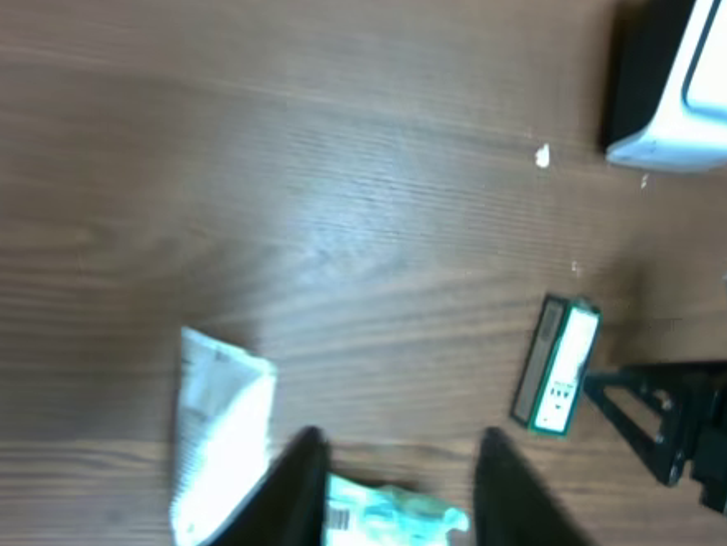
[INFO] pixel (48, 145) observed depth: 300 mm.
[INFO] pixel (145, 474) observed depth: 328 mm.
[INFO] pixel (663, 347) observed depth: 412 mm.
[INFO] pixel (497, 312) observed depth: 374 mm.
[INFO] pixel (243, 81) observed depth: 320 mm.
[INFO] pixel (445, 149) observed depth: 354 mm.
